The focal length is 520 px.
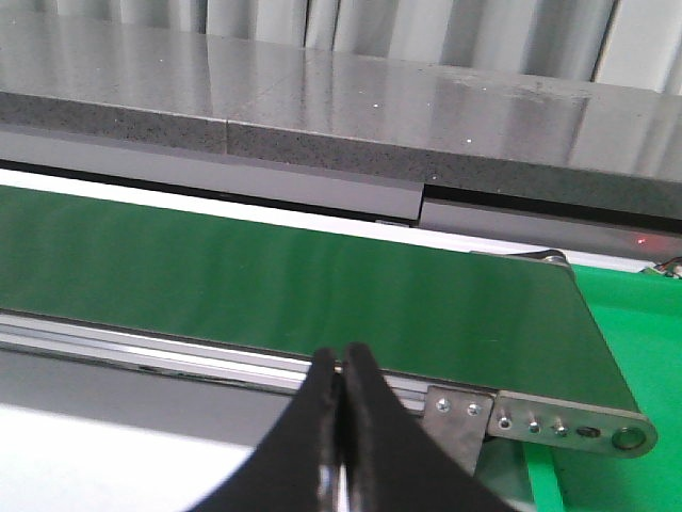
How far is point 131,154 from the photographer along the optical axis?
60.2cm

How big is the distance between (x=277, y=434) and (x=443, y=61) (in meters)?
1.088

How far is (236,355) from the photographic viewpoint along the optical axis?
0.284 m

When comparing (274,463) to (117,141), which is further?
(117,141)

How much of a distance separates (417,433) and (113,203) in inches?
15.75

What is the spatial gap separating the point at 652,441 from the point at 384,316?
0.152m

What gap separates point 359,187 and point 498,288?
0.258 meters

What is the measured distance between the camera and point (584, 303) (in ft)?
1.180

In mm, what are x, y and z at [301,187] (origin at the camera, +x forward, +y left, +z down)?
(597, 42, -64)

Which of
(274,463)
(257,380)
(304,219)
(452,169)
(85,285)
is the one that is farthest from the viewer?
(304,219)

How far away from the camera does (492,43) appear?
1059 millimetres

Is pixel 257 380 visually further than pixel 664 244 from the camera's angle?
No

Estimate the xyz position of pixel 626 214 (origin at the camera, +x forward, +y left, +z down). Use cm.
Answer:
(56.6, -30.8, -3.1)

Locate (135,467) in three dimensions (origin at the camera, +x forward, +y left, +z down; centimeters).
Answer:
(29.5, 11.2, 12.4)

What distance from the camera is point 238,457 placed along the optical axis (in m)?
0.308

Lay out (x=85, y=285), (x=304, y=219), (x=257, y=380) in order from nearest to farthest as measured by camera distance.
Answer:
(x=257, y=380), (x=85, y=285), (x=304, y=219)

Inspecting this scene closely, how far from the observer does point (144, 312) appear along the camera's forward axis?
303 mm

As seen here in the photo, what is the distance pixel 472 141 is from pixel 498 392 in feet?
1.225

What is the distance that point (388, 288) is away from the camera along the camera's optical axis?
0.351 metres

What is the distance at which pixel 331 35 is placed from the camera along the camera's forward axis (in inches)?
42.60

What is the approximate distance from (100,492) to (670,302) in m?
0.472

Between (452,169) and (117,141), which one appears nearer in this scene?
(452,169)

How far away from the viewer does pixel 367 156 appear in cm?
55.8
